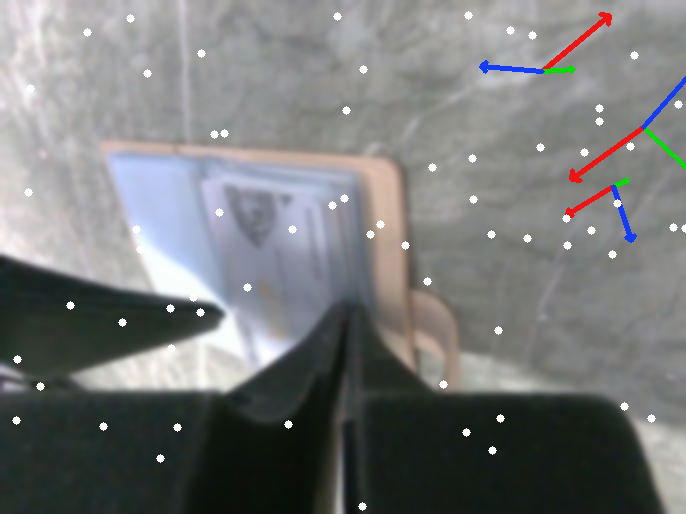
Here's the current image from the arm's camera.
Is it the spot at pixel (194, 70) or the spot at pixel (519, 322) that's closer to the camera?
the spot at pixel (519, 322)
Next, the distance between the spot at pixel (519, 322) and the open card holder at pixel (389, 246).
approximately 4.3 centimetres
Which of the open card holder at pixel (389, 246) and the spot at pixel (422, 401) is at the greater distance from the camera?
the open card holder at pixel (389, 246)
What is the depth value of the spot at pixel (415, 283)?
approximately 14.2 centimetres
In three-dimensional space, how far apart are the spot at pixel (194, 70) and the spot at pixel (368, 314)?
approximately 10.6 centimetres
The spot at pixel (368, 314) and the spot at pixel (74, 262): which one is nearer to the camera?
the spot at pixel (368, 314)
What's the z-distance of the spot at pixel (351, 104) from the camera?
approximately 12.9 centimetres
